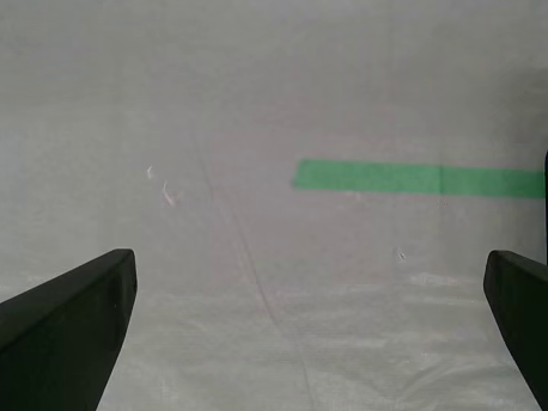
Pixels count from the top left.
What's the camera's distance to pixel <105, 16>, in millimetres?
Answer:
~287 mm
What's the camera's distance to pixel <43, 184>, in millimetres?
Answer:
~274 mm
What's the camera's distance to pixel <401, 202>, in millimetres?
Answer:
~298 mm
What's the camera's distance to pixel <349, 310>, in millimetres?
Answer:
~288 mm
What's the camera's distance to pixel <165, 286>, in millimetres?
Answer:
~277 mm
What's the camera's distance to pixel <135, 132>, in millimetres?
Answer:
~283 mm
